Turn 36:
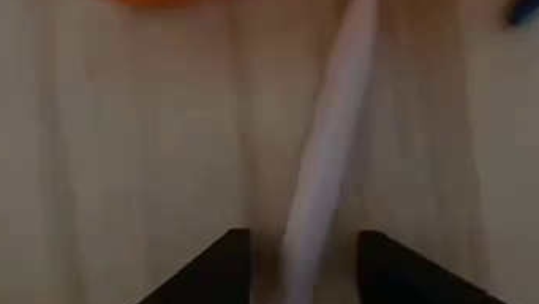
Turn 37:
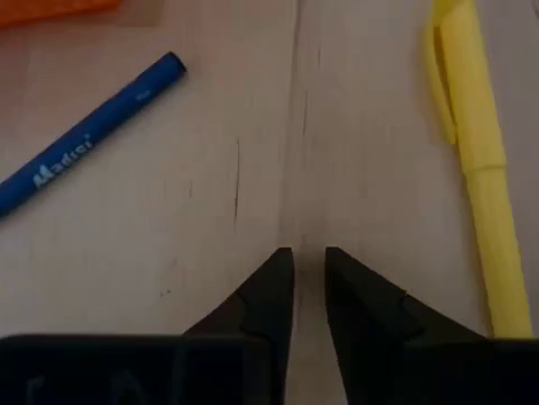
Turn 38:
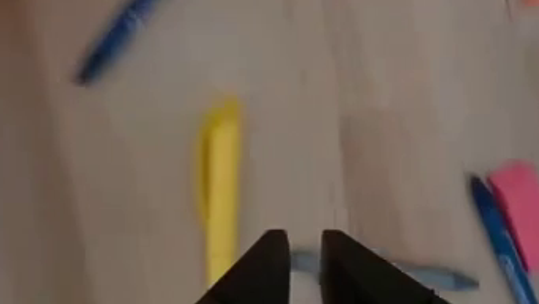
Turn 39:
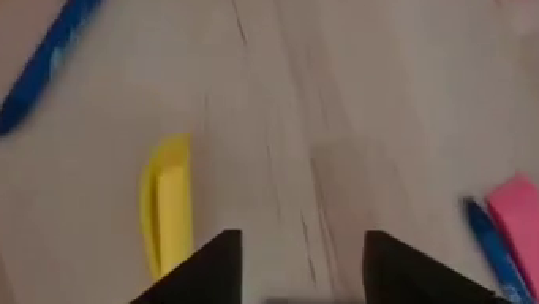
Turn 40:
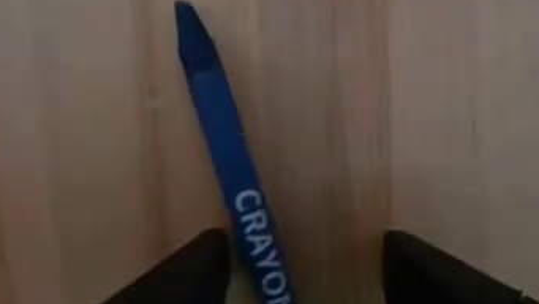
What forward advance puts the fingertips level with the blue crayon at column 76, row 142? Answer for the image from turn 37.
1.2 cm.

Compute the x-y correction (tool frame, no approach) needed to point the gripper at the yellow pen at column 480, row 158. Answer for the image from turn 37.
Right by 4.3 cm and up by 3.4 cm.

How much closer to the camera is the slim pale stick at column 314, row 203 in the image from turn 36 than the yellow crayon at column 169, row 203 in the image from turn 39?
7.2 cm.

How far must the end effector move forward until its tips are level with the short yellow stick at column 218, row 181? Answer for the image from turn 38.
9.1 cm.

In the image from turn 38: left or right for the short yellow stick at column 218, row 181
Left.

